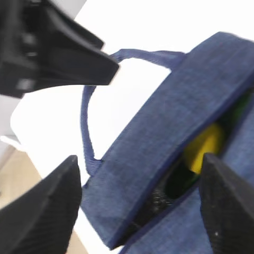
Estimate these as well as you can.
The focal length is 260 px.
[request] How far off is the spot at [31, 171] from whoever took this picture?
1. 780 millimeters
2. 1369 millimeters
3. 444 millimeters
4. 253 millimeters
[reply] 2
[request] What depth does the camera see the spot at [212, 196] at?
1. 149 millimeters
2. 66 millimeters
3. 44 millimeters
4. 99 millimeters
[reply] 4
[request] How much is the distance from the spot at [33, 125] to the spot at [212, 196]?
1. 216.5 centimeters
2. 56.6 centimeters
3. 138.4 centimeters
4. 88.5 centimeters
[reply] 2
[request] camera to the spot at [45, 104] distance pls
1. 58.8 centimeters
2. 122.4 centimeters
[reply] 1
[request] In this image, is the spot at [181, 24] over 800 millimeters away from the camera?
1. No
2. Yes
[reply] 1
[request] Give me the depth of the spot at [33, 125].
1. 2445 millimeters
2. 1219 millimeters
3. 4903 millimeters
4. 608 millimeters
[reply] 4
